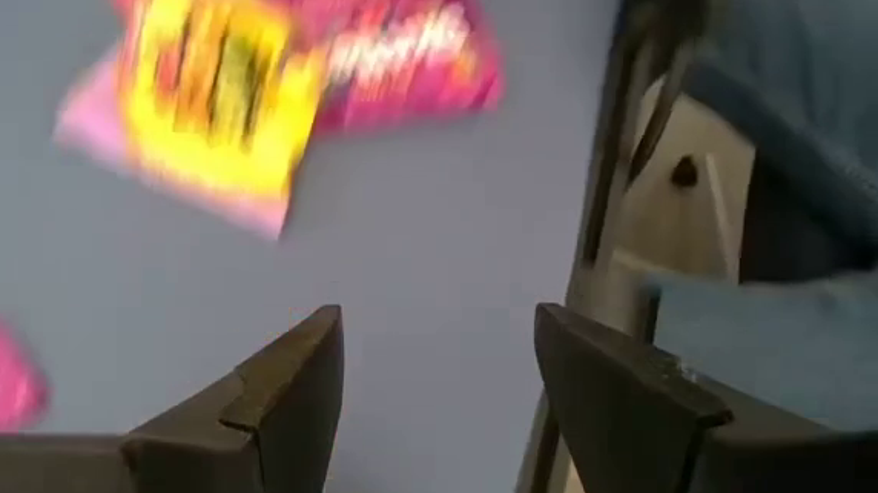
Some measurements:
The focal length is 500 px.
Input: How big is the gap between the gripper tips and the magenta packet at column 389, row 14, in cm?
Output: about 12.4 cm
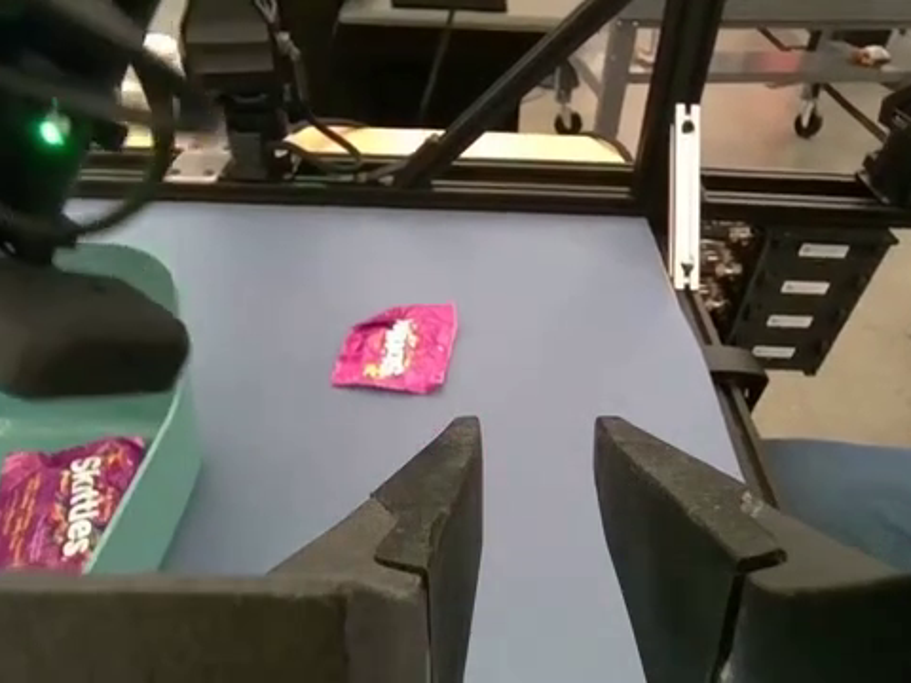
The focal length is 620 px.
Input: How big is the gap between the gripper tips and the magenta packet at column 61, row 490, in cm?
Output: about 31.1 cm
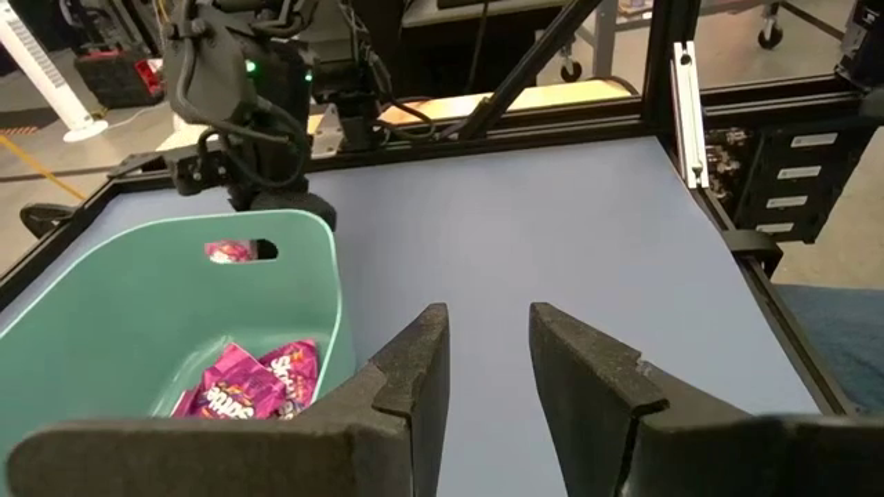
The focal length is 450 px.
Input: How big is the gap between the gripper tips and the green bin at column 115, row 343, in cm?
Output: about 33.1 cm
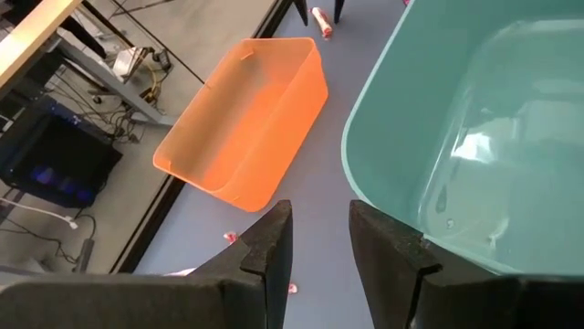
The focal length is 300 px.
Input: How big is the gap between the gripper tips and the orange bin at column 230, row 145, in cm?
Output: about 27.5 cm
